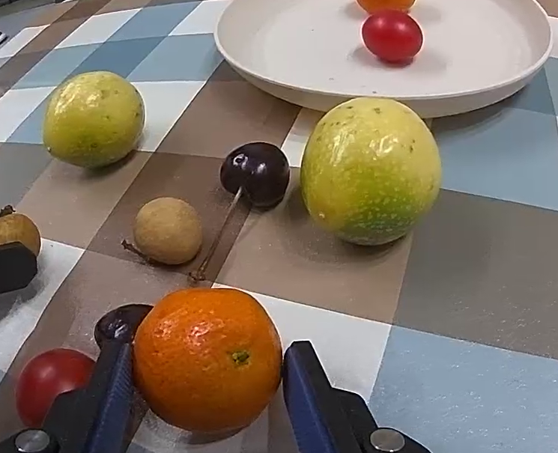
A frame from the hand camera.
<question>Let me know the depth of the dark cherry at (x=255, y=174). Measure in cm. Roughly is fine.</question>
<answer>approx. 17 centimetres</answer>
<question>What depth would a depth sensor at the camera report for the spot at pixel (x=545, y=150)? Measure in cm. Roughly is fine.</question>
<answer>approx. 18 centimetres</answer>
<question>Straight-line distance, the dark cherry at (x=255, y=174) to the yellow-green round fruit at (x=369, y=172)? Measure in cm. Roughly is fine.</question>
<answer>approx. 5 centimetres</answer>
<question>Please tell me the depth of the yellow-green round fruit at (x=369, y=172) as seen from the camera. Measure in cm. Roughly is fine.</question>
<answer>approx. 14 centimetres</answer>
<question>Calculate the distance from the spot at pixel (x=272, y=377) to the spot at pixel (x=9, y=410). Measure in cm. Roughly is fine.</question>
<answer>approx. 11 centimetres</answer>
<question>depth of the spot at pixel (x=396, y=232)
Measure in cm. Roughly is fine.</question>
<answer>approx. 15 centimetres</answer>
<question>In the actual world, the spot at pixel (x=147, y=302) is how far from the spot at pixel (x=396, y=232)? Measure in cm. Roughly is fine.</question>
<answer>approx. 9 centimetres</answer>
